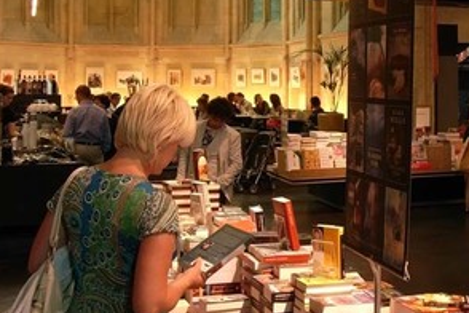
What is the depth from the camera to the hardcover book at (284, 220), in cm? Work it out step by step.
Edges: (280, 196), (290, 250)
True size parallel to the image plane: about 26.1 cm
Size in pixels = sqrt((290 - 280)^2 + (250 - 196)^2) = 55 px
Focal length: about 780 px
Distance = focal length * true size / size in pixels = 780 * 26.1 / 55 = 370.1 cm
